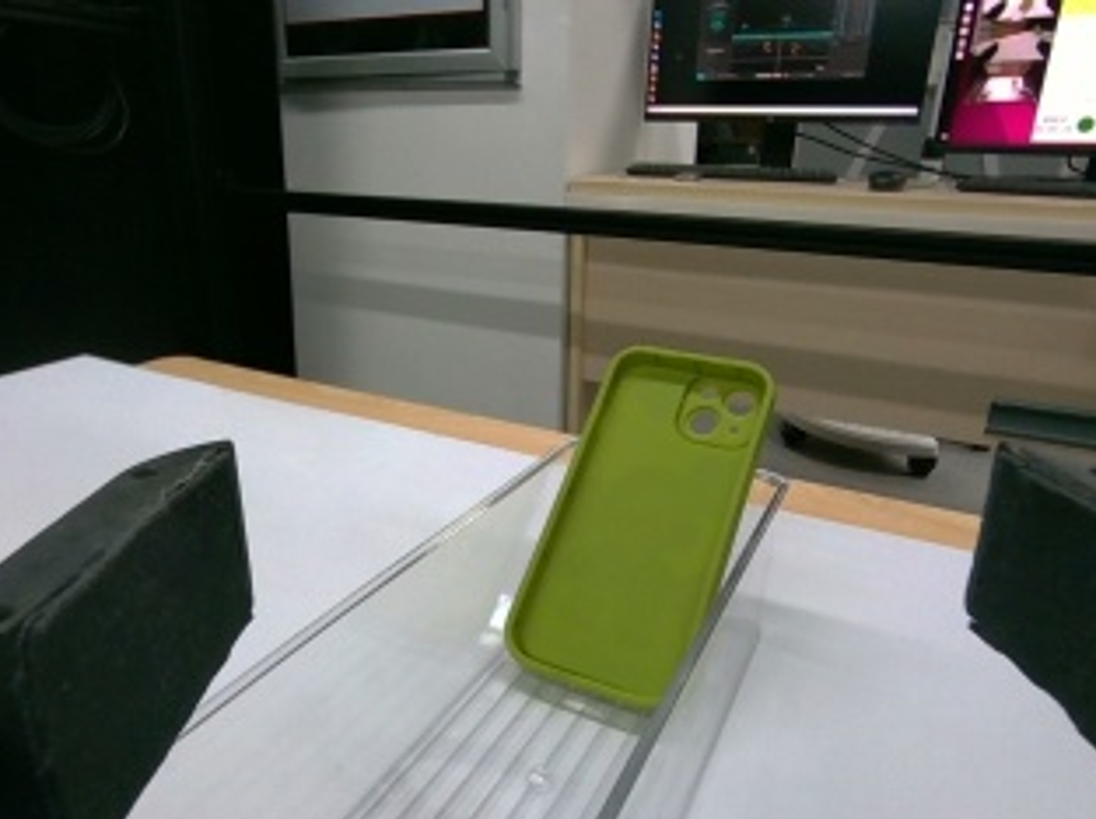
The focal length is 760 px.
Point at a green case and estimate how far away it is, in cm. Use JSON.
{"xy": [628, 561], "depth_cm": 30.8}
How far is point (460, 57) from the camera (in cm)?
148.7
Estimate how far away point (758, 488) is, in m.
0.309
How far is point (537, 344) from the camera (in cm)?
166.1
